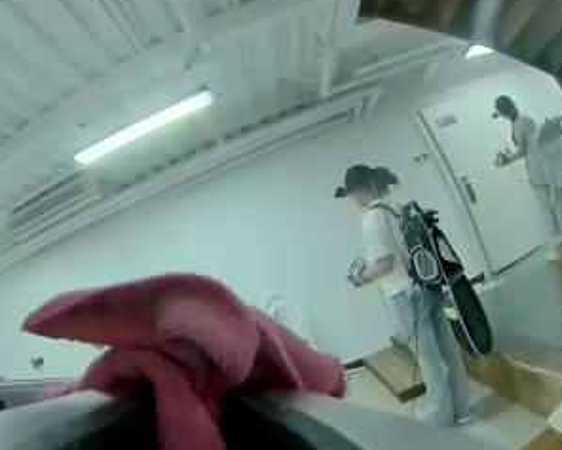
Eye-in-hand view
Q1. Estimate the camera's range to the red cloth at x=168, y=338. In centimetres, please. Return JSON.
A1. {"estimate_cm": 8.1}

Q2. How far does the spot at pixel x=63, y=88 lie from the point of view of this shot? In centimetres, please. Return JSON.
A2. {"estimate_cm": 157.7}

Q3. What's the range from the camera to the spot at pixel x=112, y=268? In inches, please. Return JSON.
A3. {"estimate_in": 116.7}

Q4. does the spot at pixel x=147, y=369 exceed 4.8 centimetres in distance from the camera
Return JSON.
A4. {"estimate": true}

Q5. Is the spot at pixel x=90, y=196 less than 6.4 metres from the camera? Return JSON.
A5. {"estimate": true}

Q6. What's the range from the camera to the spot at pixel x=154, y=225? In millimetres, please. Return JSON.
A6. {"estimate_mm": 3079}

